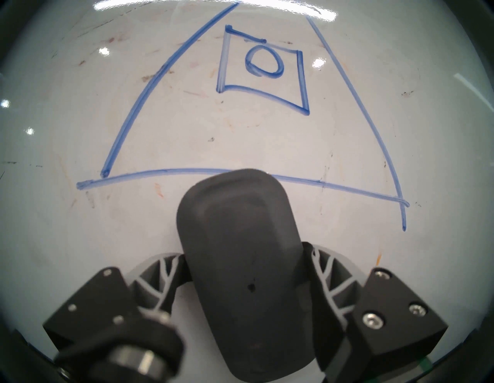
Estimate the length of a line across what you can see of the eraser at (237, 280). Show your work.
Real size ≈ 5.9 cm
Edges: (197, 295), (305, 256)
Size in pixels = sqrt((305 - 197)^2 + (295 - 256)^2) = 115 px
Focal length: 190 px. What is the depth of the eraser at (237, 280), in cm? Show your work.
Depth = focal length * real size / size in pixels = 190 * 5.9 / 115 = 9.7 cm
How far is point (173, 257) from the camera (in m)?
0.09
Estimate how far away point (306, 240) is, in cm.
12.1
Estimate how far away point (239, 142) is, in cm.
11.7
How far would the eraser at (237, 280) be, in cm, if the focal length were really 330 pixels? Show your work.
Depth = focal length * real size / size in pixels = 330 * 5.9 / 115 = 16.9 cm
